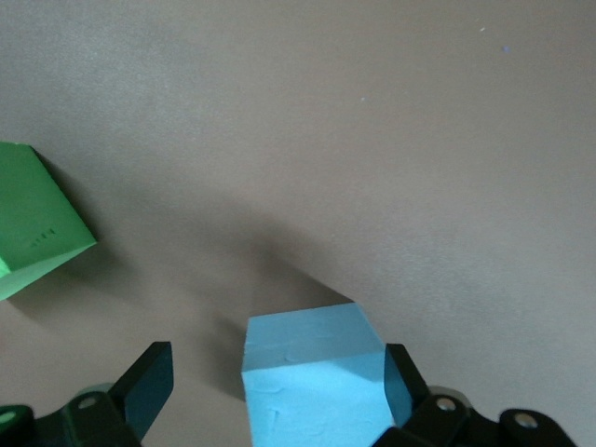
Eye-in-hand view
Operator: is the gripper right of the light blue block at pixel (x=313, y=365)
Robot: no
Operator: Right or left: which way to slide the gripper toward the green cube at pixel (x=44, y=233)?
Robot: left
